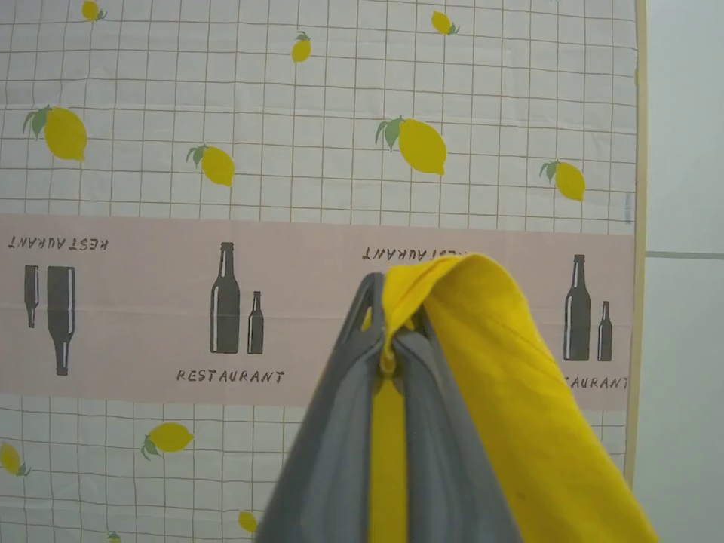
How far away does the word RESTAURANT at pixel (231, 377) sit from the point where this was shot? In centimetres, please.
60.3cm.

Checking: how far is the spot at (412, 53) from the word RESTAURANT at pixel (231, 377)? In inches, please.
24.0in.

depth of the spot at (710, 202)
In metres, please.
0.764m.

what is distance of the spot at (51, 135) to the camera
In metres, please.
0.585m.

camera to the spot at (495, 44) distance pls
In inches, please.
23.4in.

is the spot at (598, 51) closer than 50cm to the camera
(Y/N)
N.

